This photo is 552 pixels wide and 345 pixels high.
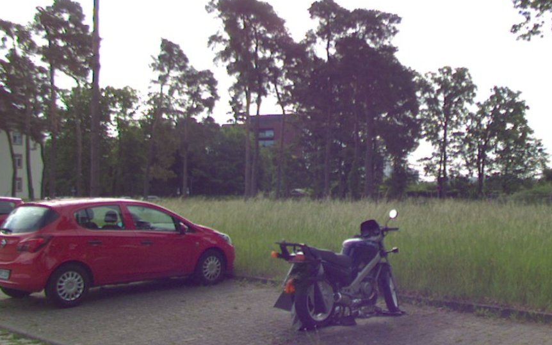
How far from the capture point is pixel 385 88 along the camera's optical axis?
181ft

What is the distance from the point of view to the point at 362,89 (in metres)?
62.7

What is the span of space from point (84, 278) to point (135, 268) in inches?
30.7

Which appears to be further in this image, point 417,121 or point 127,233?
point 417,121

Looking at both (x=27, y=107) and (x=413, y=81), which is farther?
(x=27, y=107)

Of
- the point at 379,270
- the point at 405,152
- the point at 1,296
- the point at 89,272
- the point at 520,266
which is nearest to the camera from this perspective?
the point at 379,270

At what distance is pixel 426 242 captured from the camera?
9695 millimetres

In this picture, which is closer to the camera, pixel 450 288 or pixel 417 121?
pixel 450 288

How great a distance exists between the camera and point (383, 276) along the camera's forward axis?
7.72 metres

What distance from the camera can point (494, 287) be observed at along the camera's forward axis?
27.5ft

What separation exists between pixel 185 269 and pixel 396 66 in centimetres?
4746

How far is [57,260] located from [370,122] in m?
52.3

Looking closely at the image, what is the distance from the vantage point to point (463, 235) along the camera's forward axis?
364 inches

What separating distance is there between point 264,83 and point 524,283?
51.3 metres

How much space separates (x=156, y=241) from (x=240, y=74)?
44.7 m

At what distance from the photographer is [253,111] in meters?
63.9

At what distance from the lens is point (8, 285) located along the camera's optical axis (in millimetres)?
8808

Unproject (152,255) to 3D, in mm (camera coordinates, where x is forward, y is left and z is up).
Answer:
(9850, 1871, -1222)

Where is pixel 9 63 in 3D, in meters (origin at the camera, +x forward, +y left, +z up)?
(77.88, 31.29, 12.50)

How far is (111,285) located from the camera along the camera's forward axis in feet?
31.0

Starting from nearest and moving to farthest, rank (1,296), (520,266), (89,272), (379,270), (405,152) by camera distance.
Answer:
(379,270)
(520,266)
(89,272)
(1,296)
(405,152)

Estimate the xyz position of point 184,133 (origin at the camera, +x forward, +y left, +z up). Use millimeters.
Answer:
(79996, 11185, 4707)

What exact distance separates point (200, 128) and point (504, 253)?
71929 millimetres
